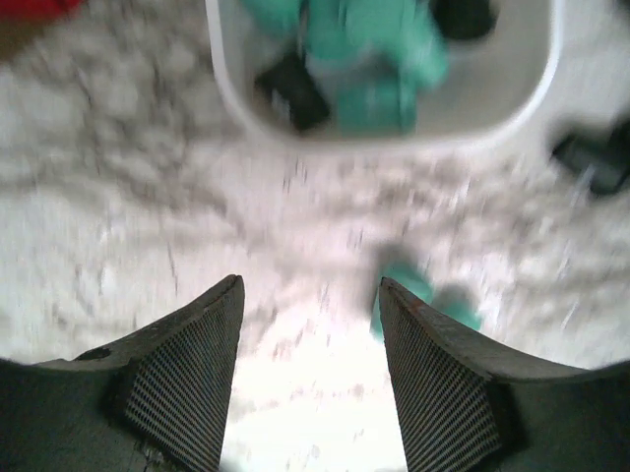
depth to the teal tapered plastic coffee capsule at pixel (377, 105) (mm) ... 211
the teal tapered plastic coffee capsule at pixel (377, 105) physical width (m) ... 0.027
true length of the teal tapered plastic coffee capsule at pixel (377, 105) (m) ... 0.044
